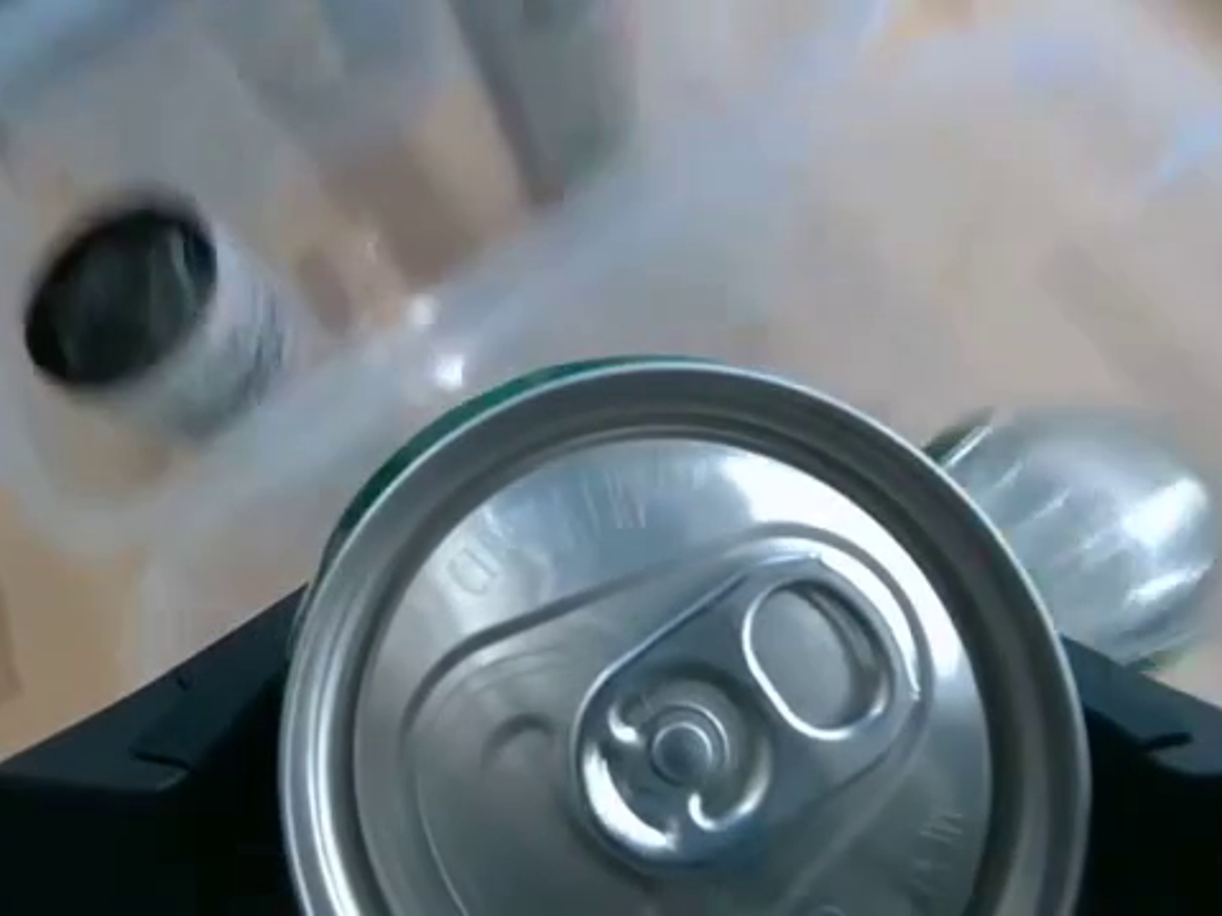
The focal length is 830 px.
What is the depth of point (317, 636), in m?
0.071
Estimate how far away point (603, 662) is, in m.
0.073
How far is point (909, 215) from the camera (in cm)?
35.0
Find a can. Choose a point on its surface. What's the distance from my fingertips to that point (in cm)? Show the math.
Where the fingertips would meet: at (617, 600), depth ~ 10.9 cm
Can: at (679, 687), depth ~ 7.3 cm
Forward = object depth - fingertip depth = 7.3 - 10.9 = -3.6 cm
Right of the fingertips ~ 0.2 cm
Down from the fingertips ~ 0.2 cm
Straight-line distance = sqrt(forward**2 + right**2 + down**2) = sqrt((-3.6)**2 + 0.2**2 + 0.2**2) = 3.6 cm
